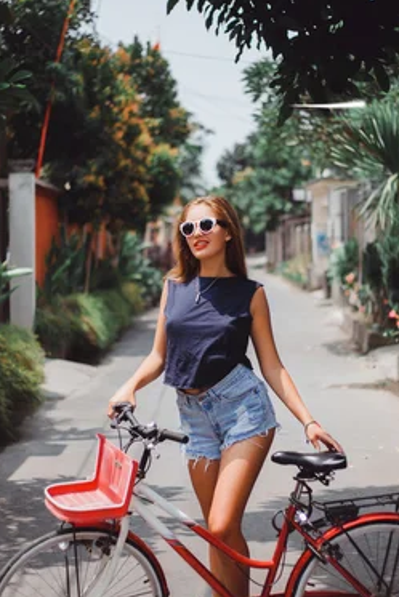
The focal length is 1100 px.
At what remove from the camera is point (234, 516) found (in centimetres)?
412

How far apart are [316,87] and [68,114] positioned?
13639 mm

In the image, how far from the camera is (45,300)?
16310 millimetres

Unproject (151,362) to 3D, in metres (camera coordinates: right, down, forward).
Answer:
(-0.19, 0.26, 4.46)

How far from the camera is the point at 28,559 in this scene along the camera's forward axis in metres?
3.86

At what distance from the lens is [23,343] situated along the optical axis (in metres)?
11.5

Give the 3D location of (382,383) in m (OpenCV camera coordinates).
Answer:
(2.28, 1.06, 13.74)

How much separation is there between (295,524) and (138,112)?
19.8 m

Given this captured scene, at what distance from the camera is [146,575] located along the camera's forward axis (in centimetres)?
410

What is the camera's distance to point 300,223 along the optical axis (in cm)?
4519

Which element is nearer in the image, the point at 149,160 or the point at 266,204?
the point at 149,160

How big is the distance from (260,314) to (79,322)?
40.6 ft

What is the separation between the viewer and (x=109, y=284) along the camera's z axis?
22.8 metres

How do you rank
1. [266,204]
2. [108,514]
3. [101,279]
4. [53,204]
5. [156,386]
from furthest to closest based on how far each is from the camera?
[266,204], [101,279], [53,204], [156,386], [108,514]

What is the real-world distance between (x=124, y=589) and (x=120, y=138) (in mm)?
15658

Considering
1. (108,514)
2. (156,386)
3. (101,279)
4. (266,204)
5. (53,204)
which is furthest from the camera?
(266,204)

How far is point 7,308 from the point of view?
47.7 feet

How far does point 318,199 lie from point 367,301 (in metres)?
21.2

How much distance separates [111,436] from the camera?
10.4 meters

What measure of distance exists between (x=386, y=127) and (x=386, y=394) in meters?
5.67

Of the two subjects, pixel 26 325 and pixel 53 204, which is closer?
pixel 26 325

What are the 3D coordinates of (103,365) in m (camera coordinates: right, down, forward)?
(-1.41, 0.99, 16.18)

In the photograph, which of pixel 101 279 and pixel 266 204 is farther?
pixel 266 204
